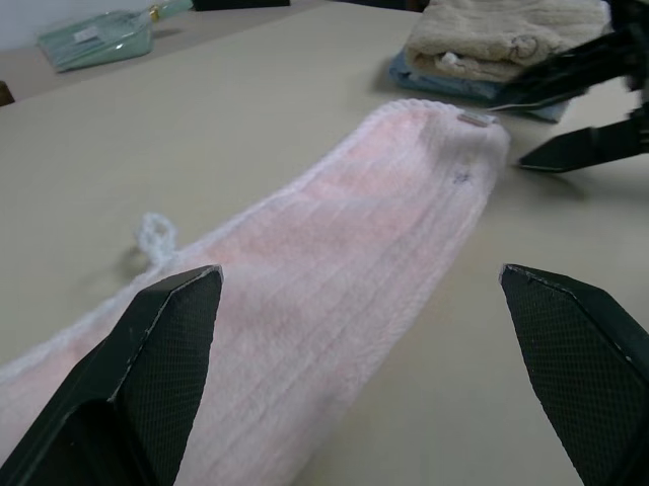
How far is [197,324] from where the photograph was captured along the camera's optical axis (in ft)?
0.278

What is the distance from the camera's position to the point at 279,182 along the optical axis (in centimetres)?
27.1

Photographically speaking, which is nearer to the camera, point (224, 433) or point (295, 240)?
point (224, 433)

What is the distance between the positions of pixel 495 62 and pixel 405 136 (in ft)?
0.405

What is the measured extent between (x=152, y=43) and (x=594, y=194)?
0.547 meters

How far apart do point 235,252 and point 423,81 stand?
290mm

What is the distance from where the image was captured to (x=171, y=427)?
69 mm

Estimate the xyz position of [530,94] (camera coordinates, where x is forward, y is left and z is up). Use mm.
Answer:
(247, -128, 94)

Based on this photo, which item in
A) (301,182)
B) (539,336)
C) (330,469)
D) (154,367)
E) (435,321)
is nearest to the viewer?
(154,367)

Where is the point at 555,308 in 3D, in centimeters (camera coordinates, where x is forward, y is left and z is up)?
(7.9, -4.6, -1.3)

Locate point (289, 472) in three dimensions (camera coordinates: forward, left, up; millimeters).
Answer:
(134, 12, -77)

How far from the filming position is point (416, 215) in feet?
0.770

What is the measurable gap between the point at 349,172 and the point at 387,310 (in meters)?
0.120

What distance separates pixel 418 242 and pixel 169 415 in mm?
170

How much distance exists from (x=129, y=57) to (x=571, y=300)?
0.584 m

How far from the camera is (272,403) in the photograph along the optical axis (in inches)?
5.91

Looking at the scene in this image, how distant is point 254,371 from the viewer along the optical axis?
0.158 meters

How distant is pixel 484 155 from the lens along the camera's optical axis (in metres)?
0.284

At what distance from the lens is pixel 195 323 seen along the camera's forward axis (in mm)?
84

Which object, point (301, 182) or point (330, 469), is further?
point (301, 182)

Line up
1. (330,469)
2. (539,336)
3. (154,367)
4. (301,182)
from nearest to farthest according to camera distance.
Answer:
(154,367), (539,336), (330,469), (301,182)

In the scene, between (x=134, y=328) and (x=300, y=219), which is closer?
(x=134, y=328)

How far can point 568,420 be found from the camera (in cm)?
7.4
